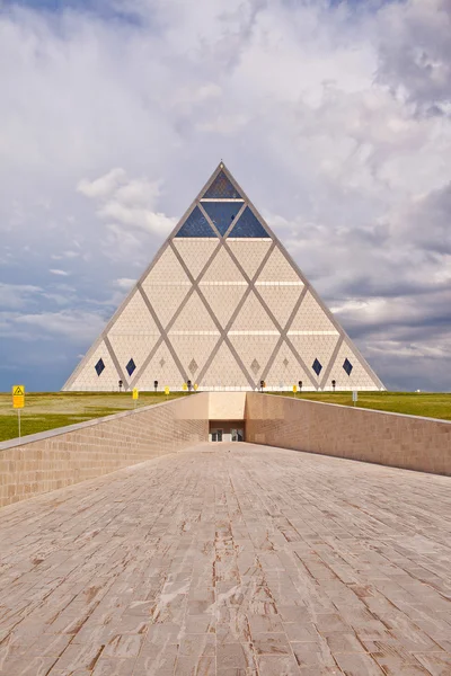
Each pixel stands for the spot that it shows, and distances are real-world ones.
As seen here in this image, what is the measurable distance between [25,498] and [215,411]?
30028mm

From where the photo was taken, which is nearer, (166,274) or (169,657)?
(169,657)

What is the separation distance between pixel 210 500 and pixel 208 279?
41.4 metres

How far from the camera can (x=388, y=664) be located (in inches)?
107

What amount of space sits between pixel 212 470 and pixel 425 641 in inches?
354

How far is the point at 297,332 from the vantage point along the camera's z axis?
151 ft

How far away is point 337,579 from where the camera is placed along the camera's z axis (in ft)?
13.2

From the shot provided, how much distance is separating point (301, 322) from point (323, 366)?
459 cm

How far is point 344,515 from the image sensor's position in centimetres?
638

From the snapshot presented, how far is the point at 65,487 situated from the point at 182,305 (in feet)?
126

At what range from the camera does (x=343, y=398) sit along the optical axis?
30828 mm

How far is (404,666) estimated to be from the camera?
2707 mm

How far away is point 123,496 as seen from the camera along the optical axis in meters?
7.97

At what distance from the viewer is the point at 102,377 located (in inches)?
1721

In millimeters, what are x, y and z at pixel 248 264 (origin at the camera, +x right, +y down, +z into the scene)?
(2172, -6939, 48812)

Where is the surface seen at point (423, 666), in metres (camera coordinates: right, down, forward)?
(1.03, 1.71, 2.71)

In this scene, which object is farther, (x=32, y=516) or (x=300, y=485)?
(x=300, y=485)

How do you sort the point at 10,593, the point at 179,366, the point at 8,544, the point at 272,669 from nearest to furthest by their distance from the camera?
1. the point at 272,669
2. the point at 10,593
3. the point at 8,544
4. the point at 179,366

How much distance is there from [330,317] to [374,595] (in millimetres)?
44105

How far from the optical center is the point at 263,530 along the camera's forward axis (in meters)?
5.58

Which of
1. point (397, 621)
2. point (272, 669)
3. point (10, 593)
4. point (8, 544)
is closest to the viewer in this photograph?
point (272, 669)

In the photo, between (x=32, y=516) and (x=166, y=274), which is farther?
(x=166, y=274)

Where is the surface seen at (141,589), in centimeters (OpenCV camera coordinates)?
(-62, 186, 383)
